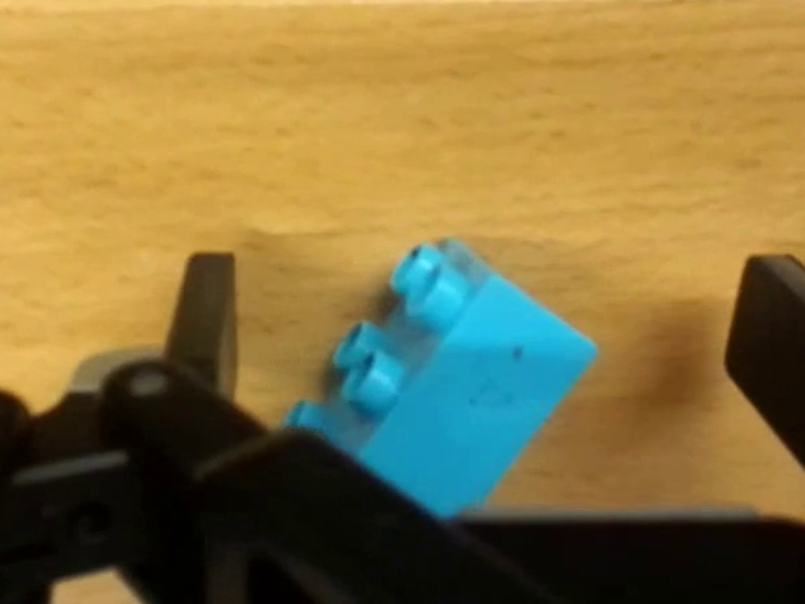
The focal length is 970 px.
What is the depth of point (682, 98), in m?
0.17
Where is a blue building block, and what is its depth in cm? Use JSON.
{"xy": [454, 377], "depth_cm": 15.8}
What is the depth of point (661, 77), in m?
0.17
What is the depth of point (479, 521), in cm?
9.5
